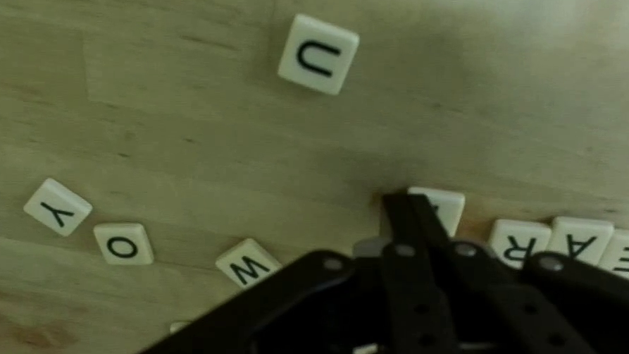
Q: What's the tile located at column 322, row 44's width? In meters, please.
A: 0.02 m
